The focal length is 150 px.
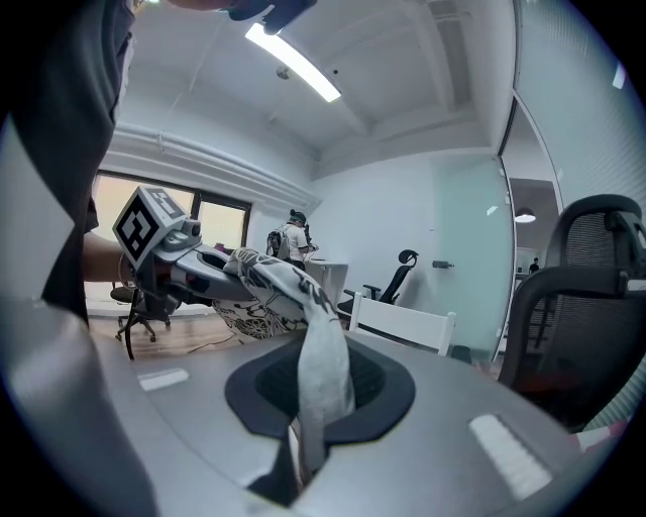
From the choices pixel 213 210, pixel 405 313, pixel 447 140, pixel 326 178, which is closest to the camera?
pixel 405 313

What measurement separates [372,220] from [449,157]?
130.7cm

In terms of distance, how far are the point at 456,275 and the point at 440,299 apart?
1.041ft

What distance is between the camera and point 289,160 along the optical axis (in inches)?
97.24

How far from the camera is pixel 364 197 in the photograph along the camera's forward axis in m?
2.131

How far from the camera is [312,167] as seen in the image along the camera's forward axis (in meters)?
2.883

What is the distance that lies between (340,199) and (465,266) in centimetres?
198.9

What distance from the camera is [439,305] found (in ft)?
4.661

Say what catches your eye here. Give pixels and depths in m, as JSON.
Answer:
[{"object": "white chair", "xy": [402, 322], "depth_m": 0.446}]

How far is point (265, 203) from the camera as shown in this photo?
8.017 feet

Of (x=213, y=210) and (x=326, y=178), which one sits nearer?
(x=213, y=210)

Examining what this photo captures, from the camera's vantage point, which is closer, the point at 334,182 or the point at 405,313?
the point at 405,313

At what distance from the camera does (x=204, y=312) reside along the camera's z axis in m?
1.715

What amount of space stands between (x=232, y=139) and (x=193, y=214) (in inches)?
48.99

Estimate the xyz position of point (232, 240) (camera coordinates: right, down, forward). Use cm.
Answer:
(-160.8, -25.4, 227.9)

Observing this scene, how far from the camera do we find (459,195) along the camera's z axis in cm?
131.1

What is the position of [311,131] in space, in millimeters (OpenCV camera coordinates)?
(-327, -2310, 2346)

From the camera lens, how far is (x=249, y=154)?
193.5cm
